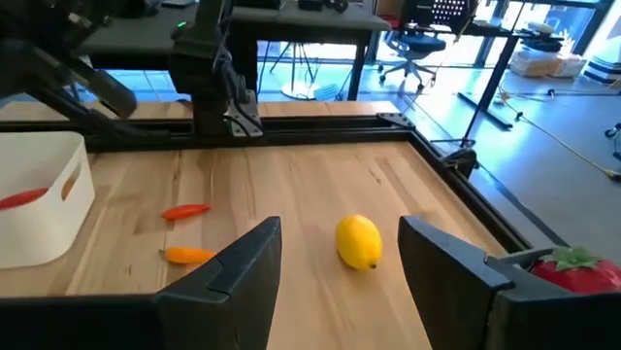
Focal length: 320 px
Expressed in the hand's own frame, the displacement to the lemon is 3.6 cm to the right, 12.7 cm down and 19.8 cm forward.
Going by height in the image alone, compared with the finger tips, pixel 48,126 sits higher.
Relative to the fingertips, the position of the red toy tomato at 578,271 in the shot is lower.
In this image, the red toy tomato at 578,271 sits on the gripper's right.
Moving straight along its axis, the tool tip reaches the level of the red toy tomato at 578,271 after 11.8 cm.
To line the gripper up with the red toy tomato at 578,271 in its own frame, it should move 20.7 cm to the right and 11.0 cm down.
